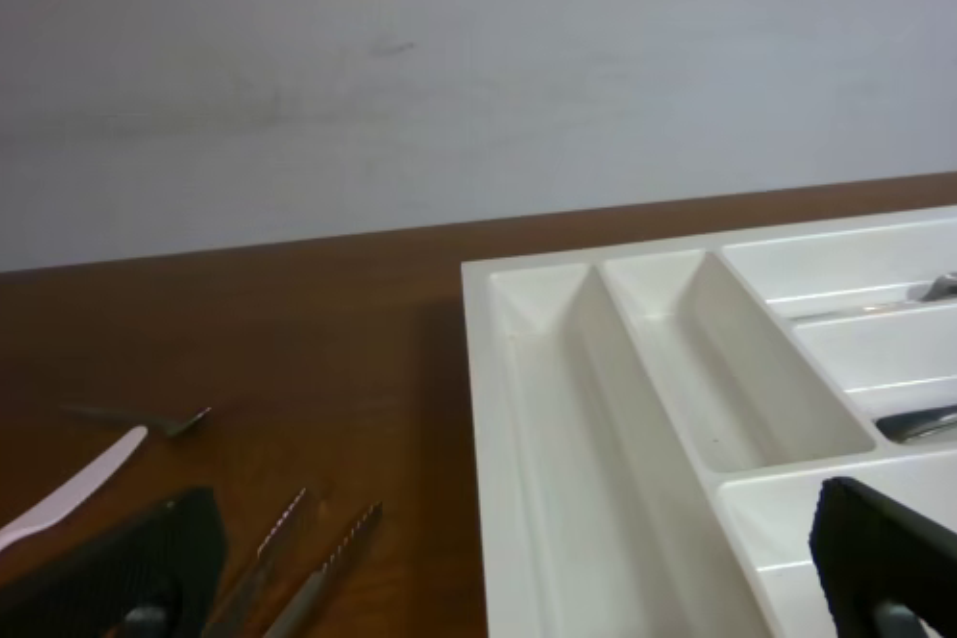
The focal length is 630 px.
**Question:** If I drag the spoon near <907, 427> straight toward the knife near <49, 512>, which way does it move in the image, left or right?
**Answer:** Left

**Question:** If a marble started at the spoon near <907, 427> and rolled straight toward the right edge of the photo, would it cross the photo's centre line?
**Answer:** No

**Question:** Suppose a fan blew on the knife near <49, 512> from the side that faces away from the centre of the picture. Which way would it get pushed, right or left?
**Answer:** Right

